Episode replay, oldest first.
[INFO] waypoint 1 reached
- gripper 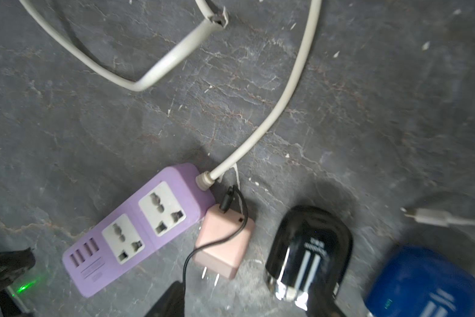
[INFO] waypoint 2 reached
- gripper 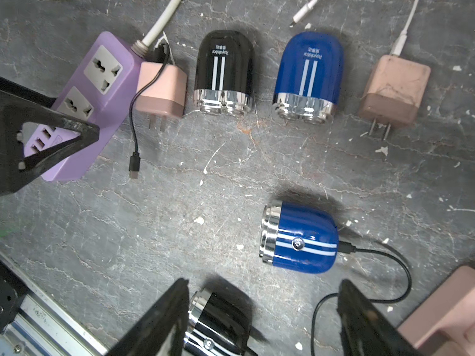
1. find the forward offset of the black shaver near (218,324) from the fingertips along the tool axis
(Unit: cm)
5.6 centimeters or so.
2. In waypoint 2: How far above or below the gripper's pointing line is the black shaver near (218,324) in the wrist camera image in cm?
Estimate: 13.0 centimeters down.
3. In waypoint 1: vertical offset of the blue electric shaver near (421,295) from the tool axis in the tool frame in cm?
A correction of 3.4 centimeters down.
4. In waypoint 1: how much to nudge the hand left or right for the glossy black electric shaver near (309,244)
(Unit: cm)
About 4.2 centimeters to the right.
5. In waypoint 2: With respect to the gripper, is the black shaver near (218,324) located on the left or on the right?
I'd say left.
